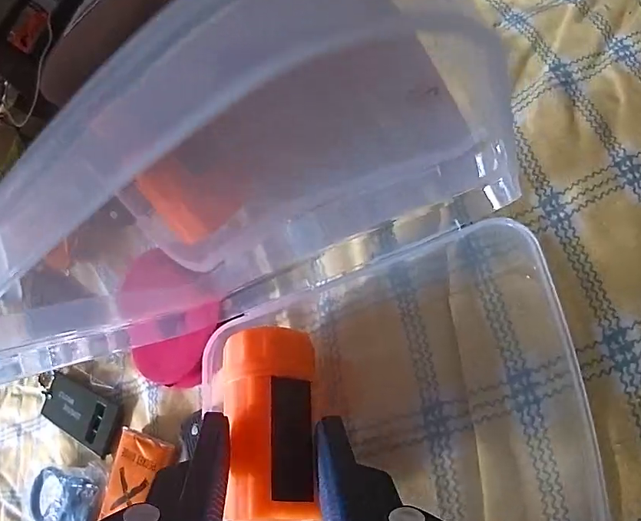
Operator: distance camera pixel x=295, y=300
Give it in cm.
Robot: 16.7 cm
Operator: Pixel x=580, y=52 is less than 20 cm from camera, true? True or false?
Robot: true
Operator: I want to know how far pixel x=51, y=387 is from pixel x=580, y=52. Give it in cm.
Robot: 29.9 cm
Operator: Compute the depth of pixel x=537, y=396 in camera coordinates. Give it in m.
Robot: 0.110 m
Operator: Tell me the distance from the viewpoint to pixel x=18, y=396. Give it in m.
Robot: 0.258 m
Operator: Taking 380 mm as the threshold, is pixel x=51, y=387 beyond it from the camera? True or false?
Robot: false
